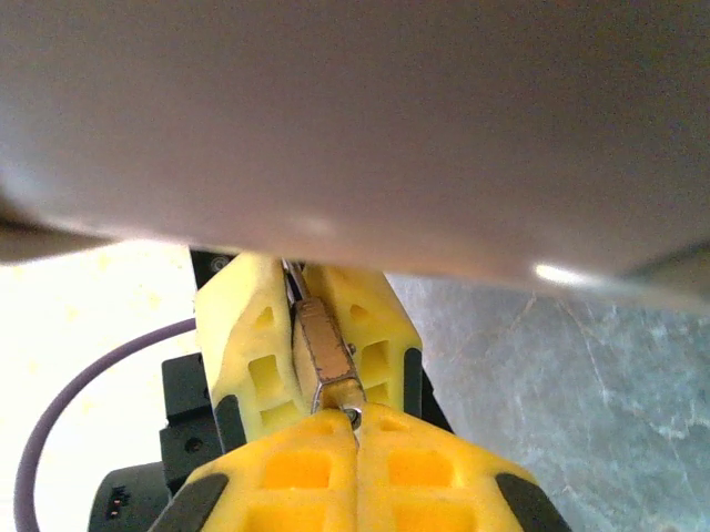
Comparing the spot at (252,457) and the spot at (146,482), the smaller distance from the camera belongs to the spot at (252,457).
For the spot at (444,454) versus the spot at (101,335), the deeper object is the spot at (101,335).
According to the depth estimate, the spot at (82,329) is 64.9 centimeters from the camera.
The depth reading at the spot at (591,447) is 16.9 centimeters.
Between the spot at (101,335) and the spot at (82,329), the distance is 2.8 centimeters.
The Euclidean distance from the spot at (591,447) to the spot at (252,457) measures 15.4 centimeters.
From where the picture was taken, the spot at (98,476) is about 64.9 centimeters away.
